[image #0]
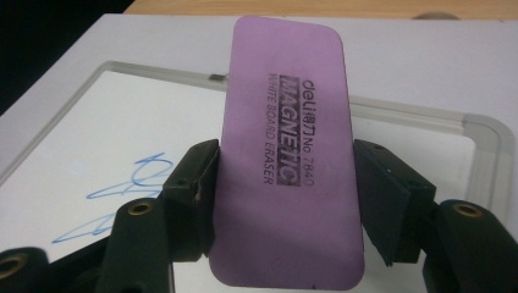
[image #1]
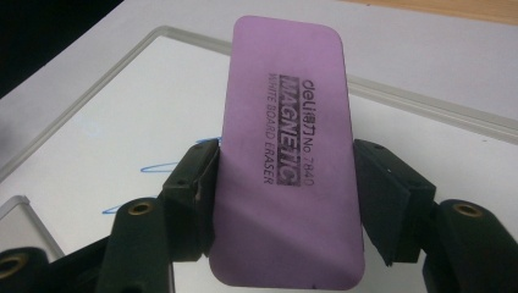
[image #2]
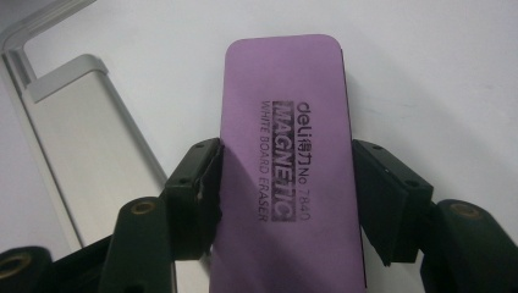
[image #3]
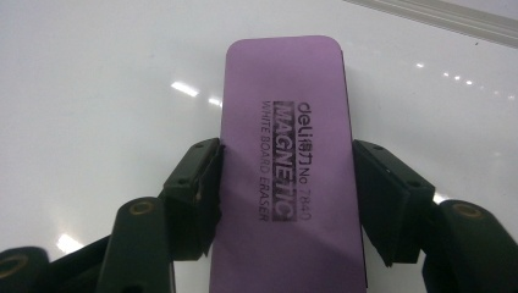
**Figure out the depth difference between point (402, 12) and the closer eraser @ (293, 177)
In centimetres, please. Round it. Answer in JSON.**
{"answer_cm": 7}

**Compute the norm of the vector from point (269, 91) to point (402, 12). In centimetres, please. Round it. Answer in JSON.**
{"answer_cm": 11}

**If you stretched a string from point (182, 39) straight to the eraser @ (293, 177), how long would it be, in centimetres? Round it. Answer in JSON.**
{"answer_cm": 12}

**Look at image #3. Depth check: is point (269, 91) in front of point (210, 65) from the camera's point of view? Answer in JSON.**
{"answer": true}

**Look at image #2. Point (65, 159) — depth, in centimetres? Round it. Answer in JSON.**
{"answer_cm": 14}

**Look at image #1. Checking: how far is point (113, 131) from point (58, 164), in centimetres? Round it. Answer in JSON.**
{"answer_cm": 6}

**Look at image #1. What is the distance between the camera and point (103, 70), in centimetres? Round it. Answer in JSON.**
{"answer_cm": 36}

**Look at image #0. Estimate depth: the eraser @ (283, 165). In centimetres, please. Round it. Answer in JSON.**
{"answer_cm": 9}

